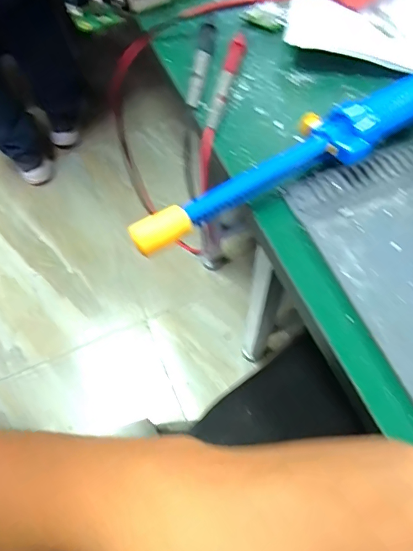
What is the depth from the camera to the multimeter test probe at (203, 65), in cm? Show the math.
Opposite edges: (210, 22), (191, 108)
Real span parallel to the image plane ≈ 6.9 cm
Span in pixels = √((210 - 191)² + (108 - 22)²) = 88 px
Focal length ≈ 430 px
Depth = focal length · real span / span in pixels = 430 · 6.9 / 88 = 33.7 cm
